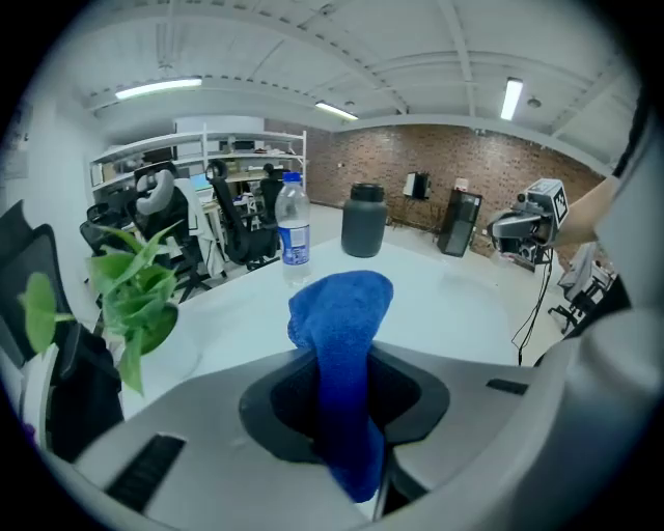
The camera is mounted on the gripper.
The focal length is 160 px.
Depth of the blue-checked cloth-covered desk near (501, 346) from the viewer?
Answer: blue-checked cloth-covered desk not found
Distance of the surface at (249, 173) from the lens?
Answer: 236 cm
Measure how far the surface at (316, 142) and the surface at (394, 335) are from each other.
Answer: 617 cm
